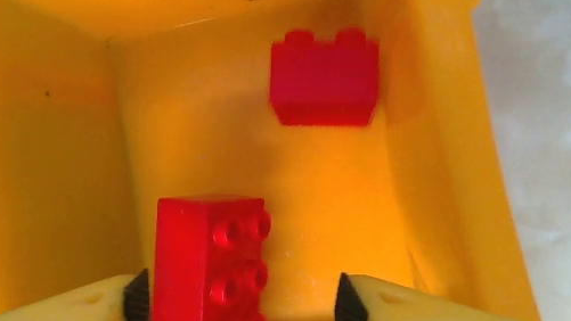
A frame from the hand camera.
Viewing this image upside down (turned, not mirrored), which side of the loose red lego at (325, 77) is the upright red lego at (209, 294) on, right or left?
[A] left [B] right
[B] right

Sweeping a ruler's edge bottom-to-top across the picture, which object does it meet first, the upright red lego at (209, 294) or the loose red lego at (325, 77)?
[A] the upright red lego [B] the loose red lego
[A] the upright red lego

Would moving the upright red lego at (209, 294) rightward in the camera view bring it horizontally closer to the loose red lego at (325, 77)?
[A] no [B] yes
[B] yes

